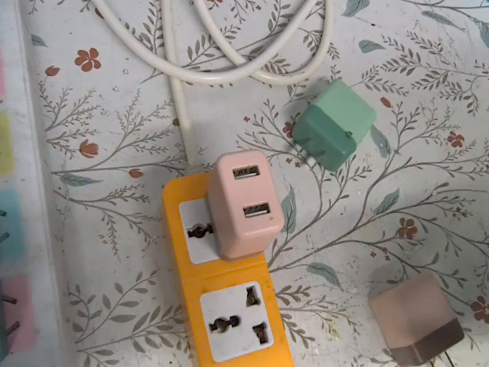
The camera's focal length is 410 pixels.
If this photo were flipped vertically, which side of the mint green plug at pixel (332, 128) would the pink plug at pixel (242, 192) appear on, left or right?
left

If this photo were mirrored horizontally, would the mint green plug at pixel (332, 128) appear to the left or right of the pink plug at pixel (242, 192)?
left

